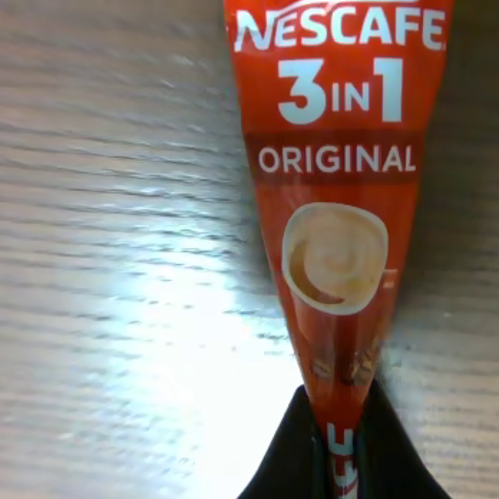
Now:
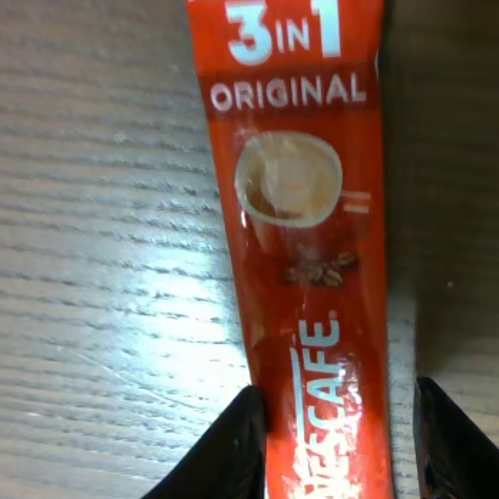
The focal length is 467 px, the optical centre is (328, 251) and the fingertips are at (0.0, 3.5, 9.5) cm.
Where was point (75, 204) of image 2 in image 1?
[107, 247]
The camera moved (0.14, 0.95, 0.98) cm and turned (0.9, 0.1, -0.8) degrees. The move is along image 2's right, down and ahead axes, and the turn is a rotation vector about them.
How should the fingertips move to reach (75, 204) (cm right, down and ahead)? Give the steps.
Same point in image 1: (107, 247)
Lens distortion: small
Corrected for the turn = (107, 247) rotated by (-0.9, -0.1, 0.8) degrees = (106, 251)
Shift in y = 251 − 204 = 47 px
Pixels from centre = 251 − 251 = 0 px
Depth = (focal length × move down − pixels from centre × move ahead) / shift = (467 × 0.95 − 0 × 0.98) / 47 = (443.65 − 0) / 47 = 443.65 / 47 = 9.4 cm
Right of the camera = (x − centre x) × depth / focal length = (75 − 328) × 9.4 / 467 = -5.1 cm
Down from the camera = (y − centre y) × depth / focal length = (204 − 251) × 9.4 / 467 = -0.9 cm
From the fingertips = (right, down, depth) − fingertips = (-5.1, -0.9, 9.4) − (0.0, 3.5, 9.5) = (-5.1, -4.4, -0.1) cm
If I closed now, would that point be between the fingertips? no
